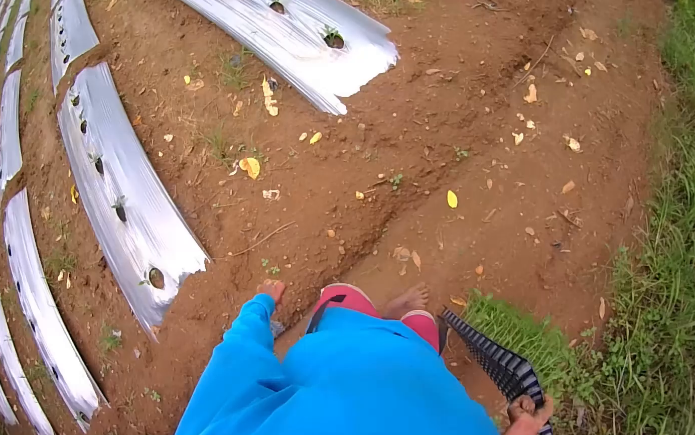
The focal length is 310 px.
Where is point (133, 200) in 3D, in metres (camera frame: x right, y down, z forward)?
(-1.055, -0.090, 1.261)

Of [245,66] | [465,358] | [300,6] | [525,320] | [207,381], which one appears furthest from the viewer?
[245,66]

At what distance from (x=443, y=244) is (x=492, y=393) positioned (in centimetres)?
71.6

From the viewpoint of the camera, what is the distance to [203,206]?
4.560 feet

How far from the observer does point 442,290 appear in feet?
4.284

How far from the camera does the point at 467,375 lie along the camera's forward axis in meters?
1.135

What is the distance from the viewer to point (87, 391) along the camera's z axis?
1265 millimetres

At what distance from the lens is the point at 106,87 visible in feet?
4.782

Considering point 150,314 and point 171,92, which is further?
point 171,92

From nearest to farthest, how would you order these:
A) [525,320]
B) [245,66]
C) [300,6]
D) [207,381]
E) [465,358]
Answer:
[207,381] → [525,320] → [465,358] → [300,6] → [245,66]

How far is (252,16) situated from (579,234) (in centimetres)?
199.6

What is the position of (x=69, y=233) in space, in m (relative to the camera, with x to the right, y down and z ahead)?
(-1.958, 0.099, 1.511)

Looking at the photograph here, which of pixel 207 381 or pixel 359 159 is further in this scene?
pixel 359 159

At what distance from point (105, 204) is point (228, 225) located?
744 millimetres

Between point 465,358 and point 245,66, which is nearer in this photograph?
point 465,358

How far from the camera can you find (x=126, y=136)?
1.345 meters

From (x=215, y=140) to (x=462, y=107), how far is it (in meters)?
1.211

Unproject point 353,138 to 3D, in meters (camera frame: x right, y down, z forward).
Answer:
(0.027, -0.346, 1.320)

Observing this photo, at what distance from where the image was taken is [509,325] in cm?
66.3

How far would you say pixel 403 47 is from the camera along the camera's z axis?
1.292 m

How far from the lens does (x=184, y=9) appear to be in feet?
5.198

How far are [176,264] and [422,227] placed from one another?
3.675 ft

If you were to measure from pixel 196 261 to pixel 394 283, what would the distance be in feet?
2.915
